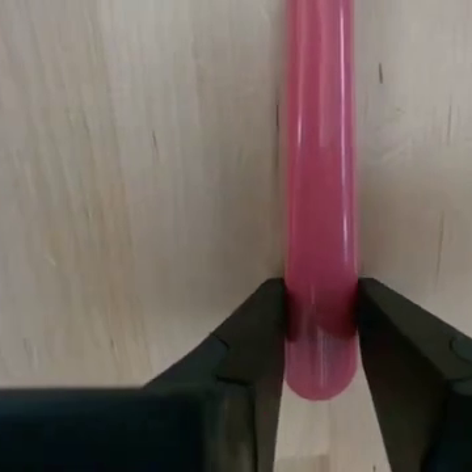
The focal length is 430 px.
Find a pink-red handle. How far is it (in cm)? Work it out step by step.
Pixel: (321, 257)
Edges: (287, 199), (354, 199)
Apparent size = 354 - 287 = 67 px
Actual size ~ 1.4 cm
Distance from the camera = focal length * actual size / apparent size = 430 * 1.4 / 67 = 9.0 cm
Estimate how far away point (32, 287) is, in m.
0.10
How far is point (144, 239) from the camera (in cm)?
9.4
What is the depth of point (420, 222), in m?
0.10
